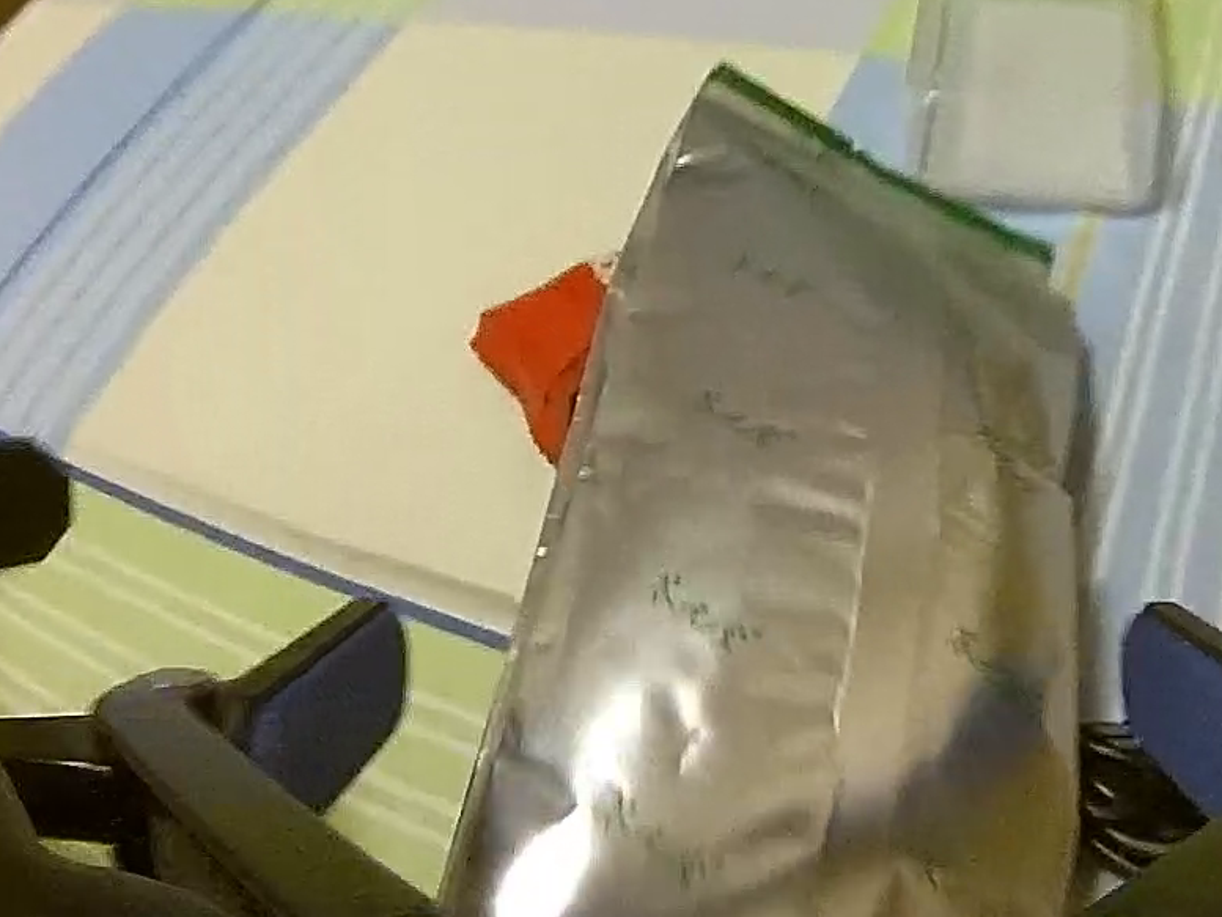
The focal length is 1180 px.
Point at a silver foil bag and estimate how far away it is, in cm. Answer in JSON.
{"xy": [787, 702], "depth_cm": 14.4}
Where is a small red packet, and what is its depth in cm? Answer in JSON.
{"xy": [533, 340], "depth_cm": 23.0}
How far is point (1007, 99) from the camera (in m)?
0.279
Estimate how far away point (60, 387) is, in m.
0.268
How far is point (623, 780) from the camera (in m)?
0.136
